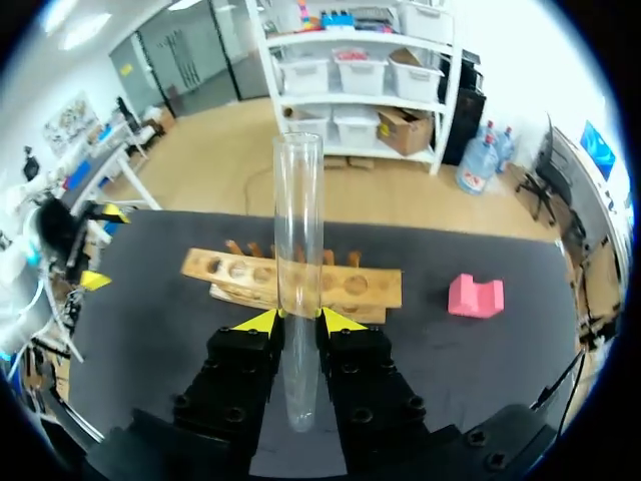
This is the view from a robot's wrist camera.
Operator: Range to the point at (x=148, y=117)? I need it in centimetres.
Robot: 246.6 cm.
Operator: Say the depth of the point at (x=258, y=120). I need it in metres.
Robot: 2.293 m.
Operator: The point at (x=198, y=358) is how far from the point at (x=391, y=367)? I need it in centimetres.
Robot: 28.3 cm.
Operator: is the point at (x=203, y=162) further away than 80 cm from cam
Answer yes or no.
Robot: Yes.
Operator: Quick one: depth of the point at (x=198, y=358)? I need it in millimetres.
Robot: 234 mm.
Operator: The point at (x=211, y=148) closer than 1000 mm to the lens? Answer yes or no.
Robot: No.
